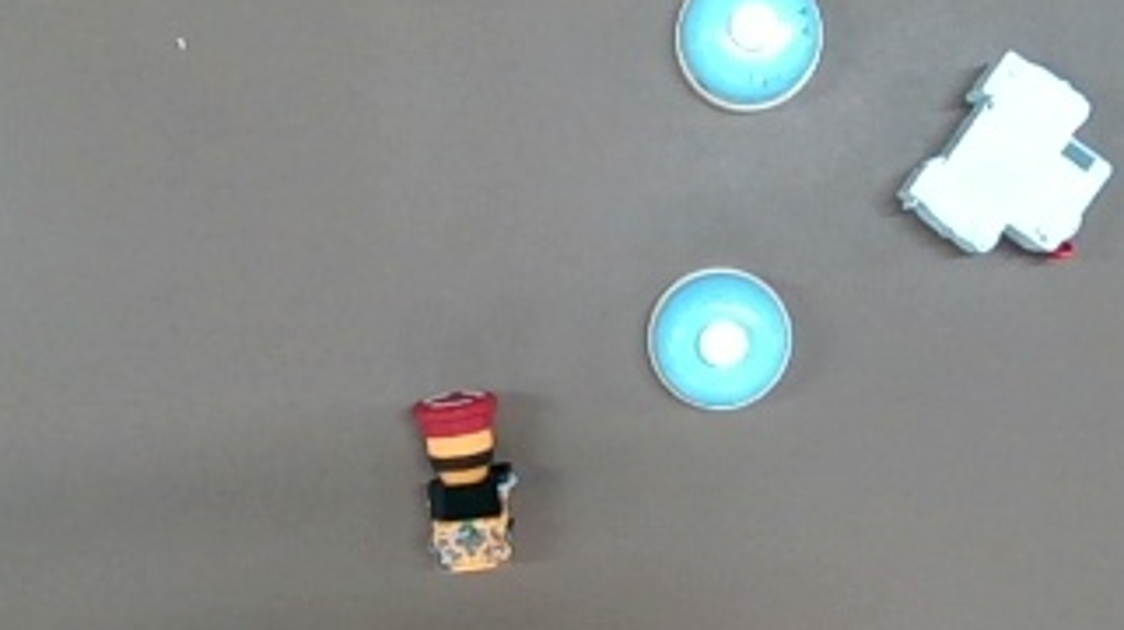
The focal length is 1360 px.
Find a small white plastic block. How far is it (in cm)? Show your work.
Location: (1013, 176)
Opposite edges: (963, 246), (1073, 92)
Apparent size = sqrt((1073 - 963)**2 + (246 - 92)**2) = 189 px
Real size ~ 7.9 cm
Depth = focal length * real size / apparent size = 1360 * 7.9 / 189 = 56.8 cm
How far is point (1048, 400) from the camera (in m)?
0.618
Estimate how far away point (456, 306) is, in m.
0.617
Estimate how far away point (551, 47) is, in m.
0.605
